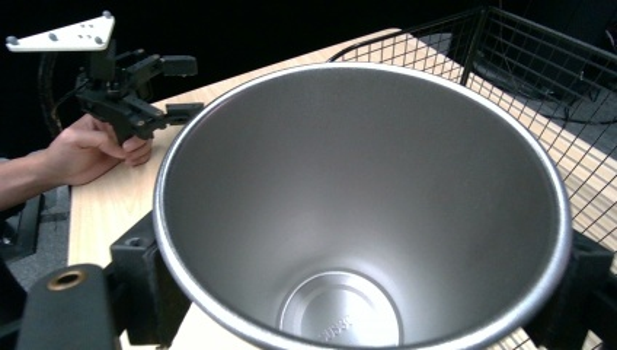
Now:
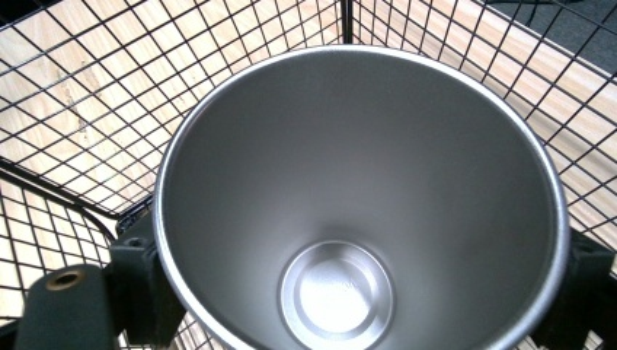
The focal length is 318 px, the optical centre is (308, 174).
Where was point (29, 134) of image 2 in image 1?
hidden
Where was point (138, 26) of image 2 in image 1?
hidden
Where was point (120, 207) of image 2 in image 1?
hidden
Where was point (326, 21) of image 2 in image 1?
hidden
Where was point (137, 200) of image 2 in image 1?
hidden
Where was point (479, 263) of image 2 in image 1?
on the gripper
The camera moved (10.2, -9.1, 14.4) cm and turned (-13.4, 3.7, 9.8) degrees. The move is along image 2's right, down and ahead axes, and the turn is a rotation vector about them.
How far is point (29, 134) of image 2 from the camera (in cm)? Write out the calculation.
Same point in image 1: hidden, so can't triangulate
Depth: about 26.8 cm
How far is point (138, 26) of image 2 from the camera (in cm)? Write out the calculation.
Same point in image 1: hidden, so can't triangulate
Depth: about 31.7 cm
